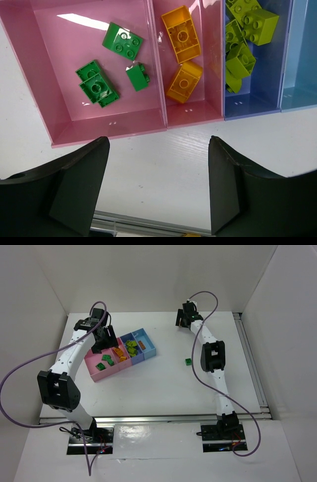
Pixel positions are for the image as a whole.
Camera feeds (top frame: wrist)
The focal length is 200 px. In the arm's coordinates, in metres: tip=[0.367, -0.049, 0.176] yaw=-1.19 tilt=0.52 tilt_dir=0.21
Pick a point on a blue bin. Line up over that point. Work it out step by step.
Blue bin: at (277, 74)
Spot straight below the gripper: (145, 93)
Error right in the image ≈ 0.163 m
Error up in the image ≈ 0.037 m
Image right, in the arm's axes = (cos(yaw), sin(yaw)) = (cos(-1.19), sin(-1.19)) = (0.372, -0.928)
Image up, in the arm's axes = (-sin(yaw), cos(yaw)) = (0.928, 0.372)
Move = error right × image right + error up × image up = 0.163 × (0.372, -0.928) + 0.037 × (0.928, 0.372) = (0.095, -0.138) m
Goal = tip + move = (0.367, -0.049) + (0.095, -0.138) = (0.462, -0.187) m
Length of the move = √(0.095² + (-0.138)²) = 0.168 m
Lined up before moving (within 0.02 m)? 0.168 ≥ 0.02, so no
